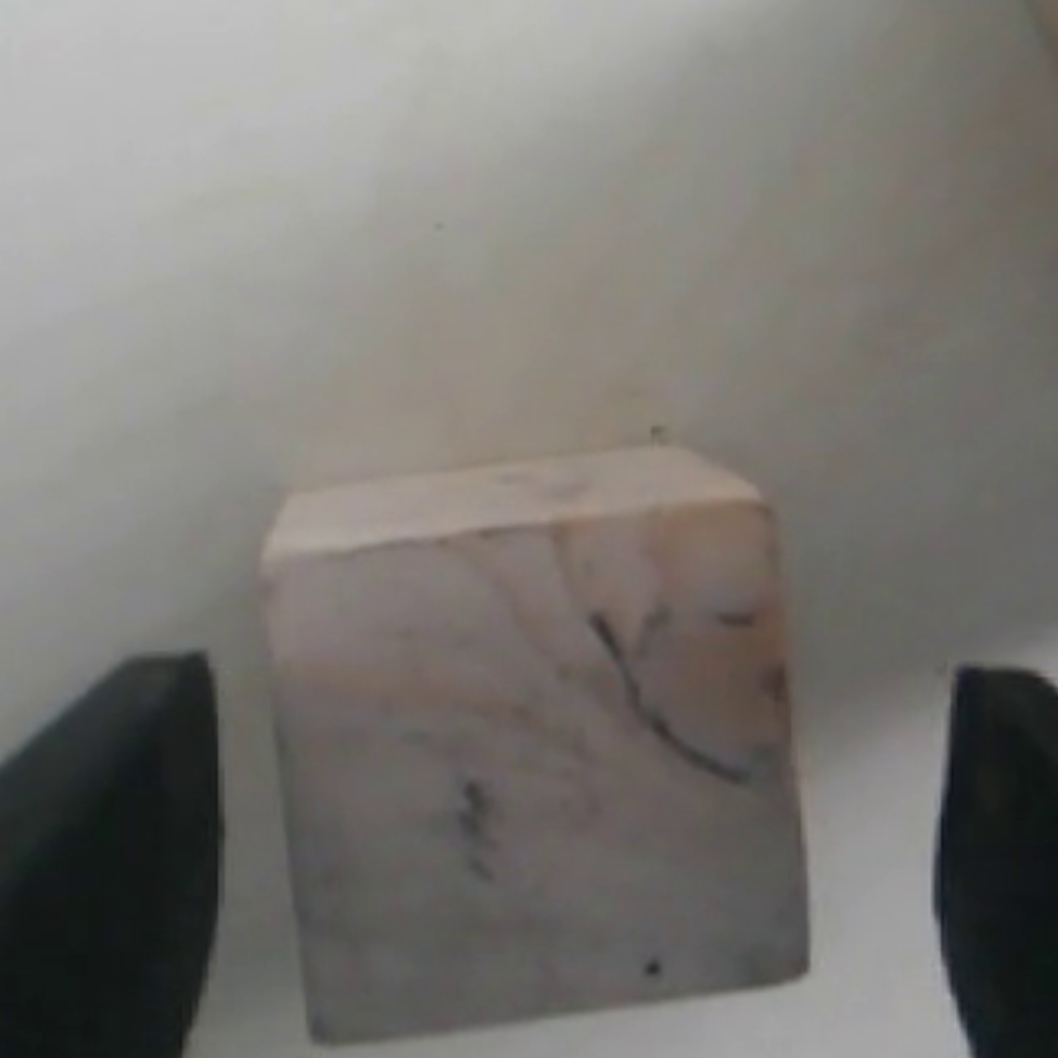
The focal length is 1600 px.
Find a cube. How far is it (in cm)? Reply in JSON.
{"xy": [535, 721], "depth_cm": 12.4}
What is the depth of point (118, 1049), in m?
0.097
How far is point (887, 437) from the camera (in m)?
0.167
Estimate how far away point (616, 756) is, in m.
0.125
